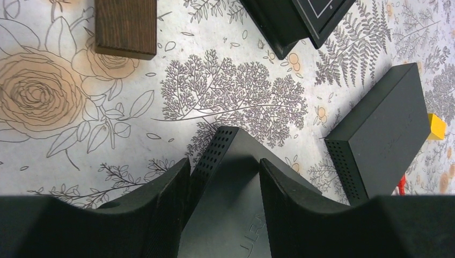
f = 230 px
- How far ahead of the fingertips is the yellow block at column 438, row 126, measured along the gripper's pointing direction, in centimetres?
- 12.5 centimetres.
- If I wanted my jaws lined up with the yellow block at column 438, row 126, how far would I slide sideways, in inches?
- 11.4 inches to the right.
